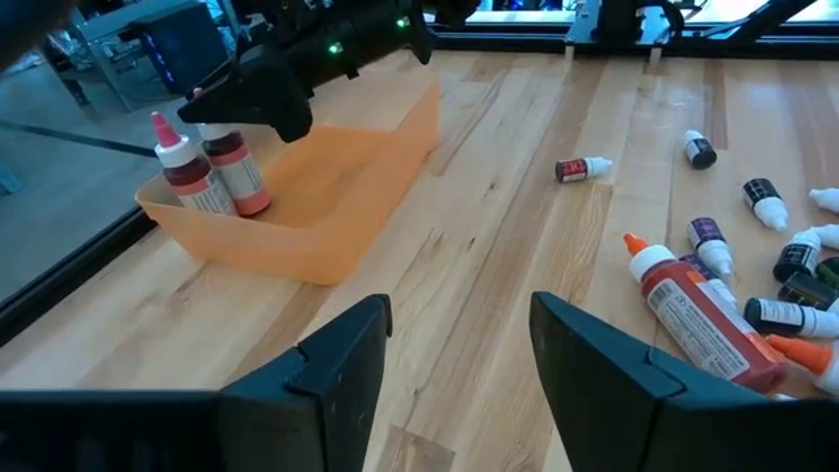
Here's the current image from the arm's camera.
If I'm looking through this camera, how far away is the orange tray? Tell me briefly. -> Close to 439 millimeters.
If I'm looking through this camera, how far away is the orange-capped red bottle at 724,346? Tell me briefly. -> Close to 217 millimeters.
If I'm looking through this camera, how far away is the pink-tipped bottle at 197,184? Tell me briefly. -> Close to 340 millimeters.
width check, the orange-capped red bottle at 724,346 vs 20 millimeters: is it wider
Yes or no? -> yes
what length is the orange-capped red bottle at 724,346
Tell me briefly. -> Roughly 119 millimeters.
how far between the orange tray at 338,176 and the pink-tipped bottle at 197,184
Tell me briefly. -> Estimated: 139 millimeters.
